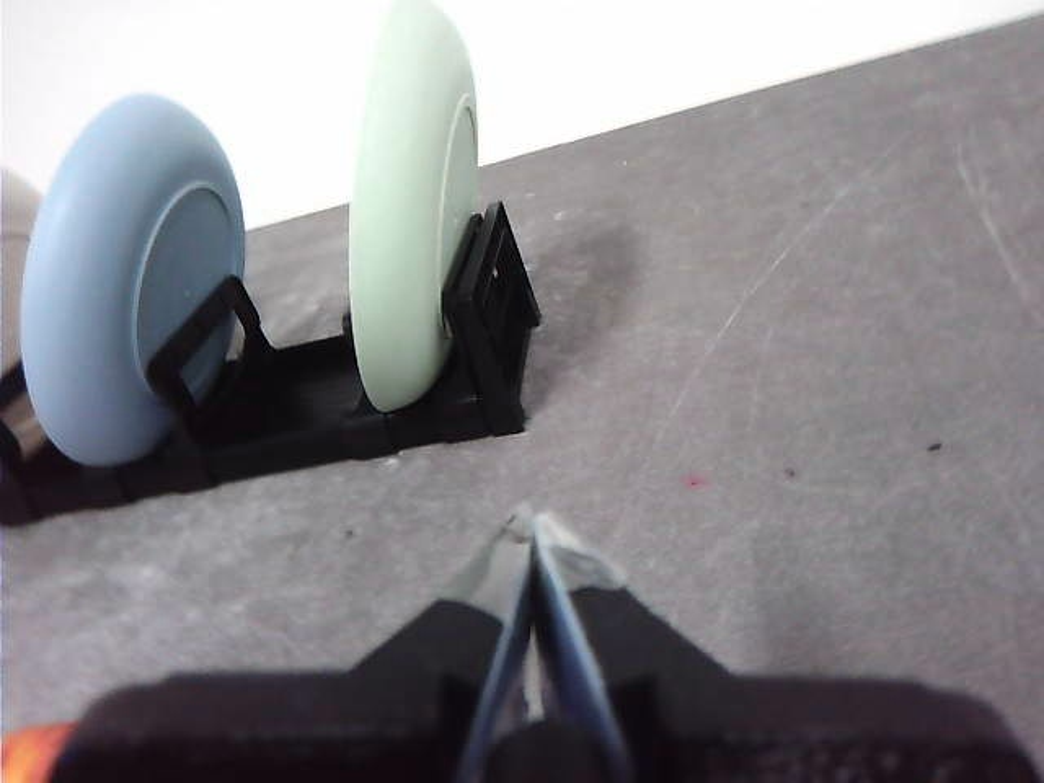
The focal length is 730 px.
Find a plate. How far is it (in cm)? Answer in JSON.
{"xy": [139, 221], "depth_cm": 33.9}
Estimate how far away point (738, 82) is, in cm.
70.4
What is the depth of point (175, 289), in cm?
38.9
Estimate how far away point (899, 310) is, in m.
0.36
